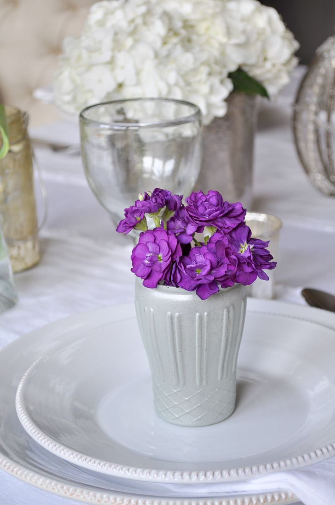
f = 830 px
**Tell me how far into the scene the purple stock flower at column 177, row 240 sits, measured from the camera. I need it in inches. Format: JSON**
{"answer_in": 19.8}

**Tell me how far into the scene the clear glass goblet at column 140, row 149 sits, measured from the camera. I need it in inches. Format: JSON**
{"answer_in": 29.9}

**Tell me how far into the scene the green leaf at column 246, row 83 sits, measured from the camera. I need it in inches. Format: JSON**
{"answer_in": 33.3}

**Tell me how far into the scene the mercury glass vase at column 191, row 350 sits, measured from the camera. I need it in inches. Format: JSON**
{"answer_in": 20.6}

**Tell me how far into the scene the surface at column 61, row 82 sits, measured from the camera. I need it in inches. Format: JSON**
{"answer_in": 32.9}

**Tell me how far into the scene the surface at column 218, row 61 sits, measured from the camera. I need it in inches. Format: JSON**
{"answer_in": 31.8}

